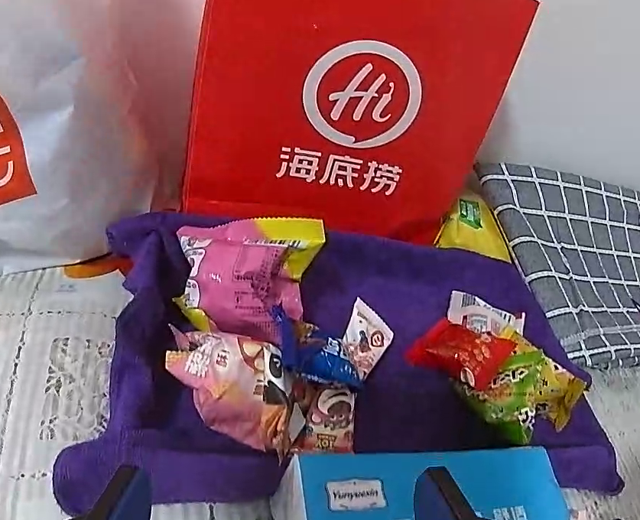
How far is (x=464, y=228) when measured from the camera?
17.45 inches

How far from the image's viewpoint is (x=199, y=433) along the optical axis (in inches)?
9.62

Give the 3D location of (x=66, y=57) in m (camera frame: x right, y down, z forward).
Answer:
(-0.138, -0.123, 0.223)

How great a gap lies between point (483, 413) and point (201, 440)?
0.578 feet

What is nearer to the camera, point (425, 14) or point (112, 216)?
point (425, 14)

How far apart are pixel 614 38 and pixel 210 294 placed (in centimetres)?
52.1

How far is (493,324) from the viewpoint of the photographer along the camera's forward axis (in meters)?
0.37

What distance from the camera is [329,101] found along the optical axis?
31.7cm

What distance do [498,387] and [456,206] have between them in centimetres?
21.2

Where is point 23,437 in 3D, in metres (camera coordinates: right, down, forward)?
(-0.168, 0.094, 0.214)

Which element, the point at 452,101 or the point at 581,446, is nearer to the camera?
the point at 581,446

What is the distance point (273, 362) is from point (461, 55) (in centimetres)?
25.0

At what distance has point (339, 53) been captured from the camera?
11.58 inches

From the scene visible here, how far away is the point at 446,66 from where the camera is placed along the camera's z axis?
1.025 feet

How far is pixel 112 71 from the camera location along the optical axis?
27.3 cm

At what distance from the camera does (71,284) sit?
0.31m

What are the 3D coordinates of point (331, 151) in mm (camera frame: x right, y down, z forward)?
(9, -81, 345)

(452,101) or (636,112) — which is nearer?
(452,101)

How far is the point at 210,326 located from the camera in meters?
0.29

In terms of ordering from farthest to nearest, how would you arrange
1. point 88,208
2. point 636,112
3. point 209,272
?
point 636,112 > point 88,208 > point 209,272

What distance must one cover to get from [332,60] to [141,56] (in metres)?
0.17

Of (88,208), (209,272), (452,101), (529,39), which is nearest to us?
(209,272)

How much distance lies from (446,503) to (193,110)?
0.947 feet
